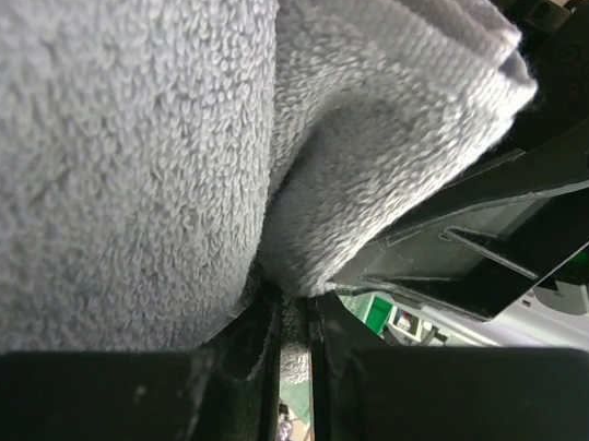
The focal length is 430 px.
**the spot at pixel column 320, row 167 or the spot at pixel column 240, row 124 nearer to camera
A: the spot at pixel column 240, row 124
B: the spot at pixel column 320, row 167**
A

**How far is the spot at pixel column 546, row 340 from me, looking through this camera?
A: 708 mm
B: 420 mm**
B

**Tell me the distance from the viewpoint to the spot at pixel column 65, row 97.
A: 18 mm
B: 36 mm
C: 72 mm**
C

